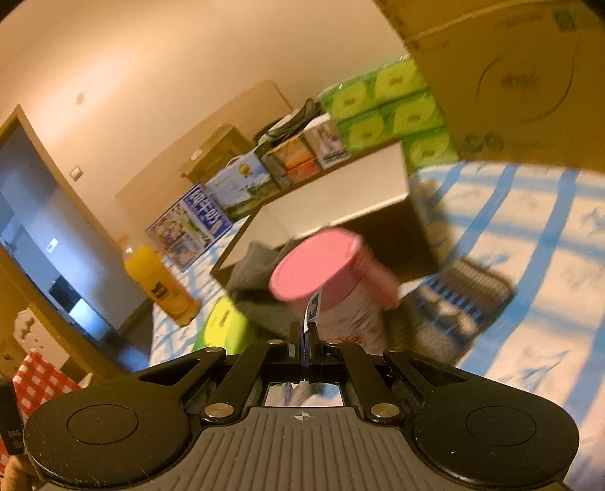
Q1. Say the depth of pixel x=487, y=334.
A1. Somewhere near 234 millimeters.

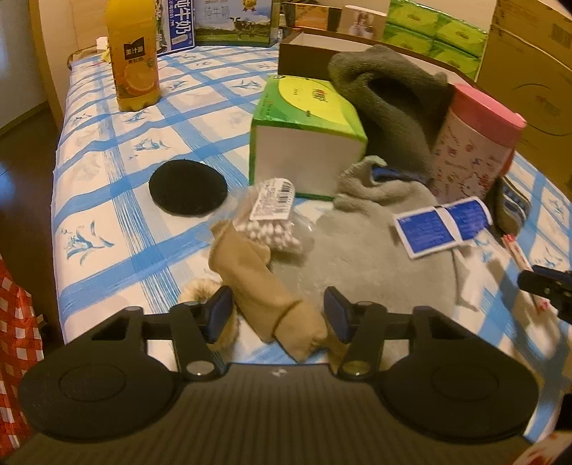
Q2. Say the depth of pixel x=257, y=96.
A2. Somewhere near 422 millimeters.

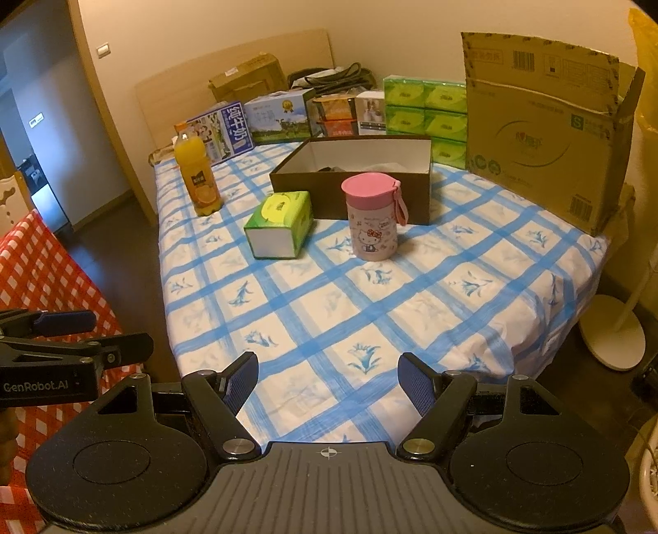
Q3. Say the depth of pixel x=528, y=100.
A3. Somewhere near 464 millimeters.

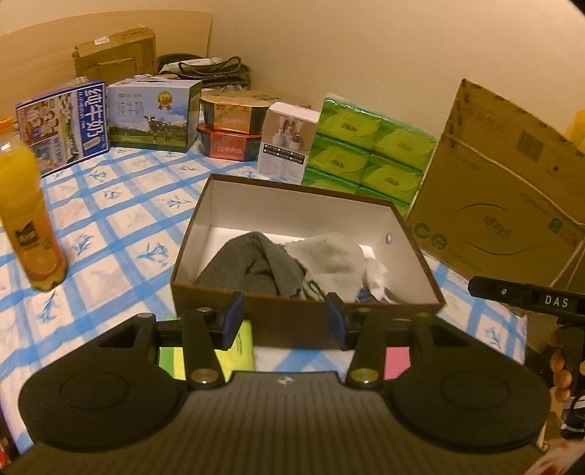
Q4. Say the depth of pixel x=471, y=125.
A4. Somewhere near 413 millimeters.

